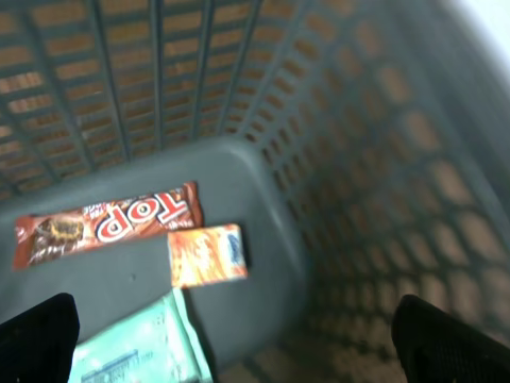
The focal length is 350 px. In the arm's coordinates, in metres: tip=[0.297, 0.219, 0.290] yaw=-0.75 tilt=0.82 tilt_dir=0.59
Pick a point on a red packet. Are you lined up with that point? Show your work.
Red packet: pixel (205, 249)
Going straight down, the gripper lands at: (170, 311)
Gap right in the picture ~ 0.032 m
Gap up in the picture ~ 0.060 m
Picture right, in the arm's axes = (cos(yaw), sin(yaw)) = (cos(-0.75), sin(-0.75)) = (0.732, -0.682)
Picture up, in the arm's axes = (-sin(yaw), cos(yaw)) = (0.682, 0.732)
Move = gap right * picture right + gap up * picture up = 0.032 * (0.732, -0.682) + 0.060 * (0.682, 0.732) = (0.064, 0.022) m
New position = tip + move = (0.297, 0.219) + (0.064, 0.022) = (0.361, 0.241) m
Length of the move = sqrt(0.064**2 + 0.022**2) = 0.068 m
Lined up (within 0.02 m)? 0.068 >= 0.02, so no
